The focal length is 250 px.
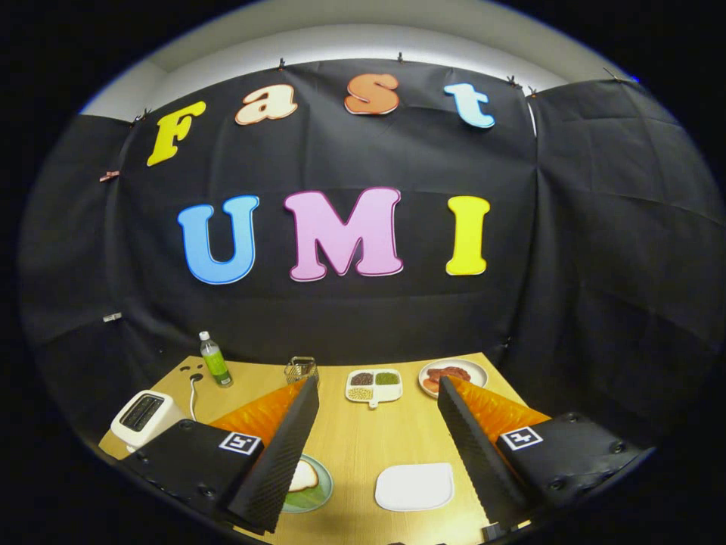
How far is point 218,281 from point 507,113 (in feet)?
4.291

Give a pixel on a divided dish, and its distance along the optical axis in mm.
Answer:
(373, 385), 629 mm

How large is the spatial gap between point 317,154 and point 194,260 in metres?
0.586

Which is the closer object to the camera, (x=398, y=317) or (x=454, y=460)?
(x=454, y=460)

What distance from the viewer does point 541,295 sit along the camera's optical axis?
0.730m

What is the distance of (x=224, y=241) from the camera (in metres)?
0.733

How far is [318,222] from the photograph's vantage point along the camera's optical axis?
731mm

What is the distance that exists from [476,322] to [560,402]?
20.62 inches

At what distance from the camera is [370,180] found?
2.328ft

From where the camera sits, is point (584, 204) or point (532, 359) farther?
point (532, 359)

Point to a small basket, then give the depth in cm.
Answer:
[301, 369], 63.8 cm

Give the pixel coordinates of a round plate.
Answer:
(321,496)

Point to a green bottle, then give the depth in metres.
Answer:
[215, 359], 0.614 metres

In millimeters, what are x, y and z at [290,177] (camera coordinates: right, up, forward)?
(-228, 339, 699)

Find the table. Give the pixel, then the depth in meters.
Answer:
[358, 443], 0.423 meters

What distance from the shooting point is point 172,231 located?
0.712 meters

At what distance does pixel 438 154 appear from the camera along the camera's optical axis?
695 millimetres

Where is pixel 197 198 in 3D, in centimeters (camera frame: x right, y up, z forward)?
(-58.3, 30.1, 69.5)

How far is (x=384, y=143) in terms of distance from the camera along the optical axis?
0.683 m

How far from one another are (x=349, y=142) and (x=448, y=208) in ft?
1.300

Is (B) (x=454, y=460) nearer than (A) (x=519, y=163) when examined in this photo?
Yes

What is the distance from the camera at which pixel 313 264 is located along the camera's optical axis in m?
0.758

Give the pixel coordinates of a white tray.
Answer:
[415,485]
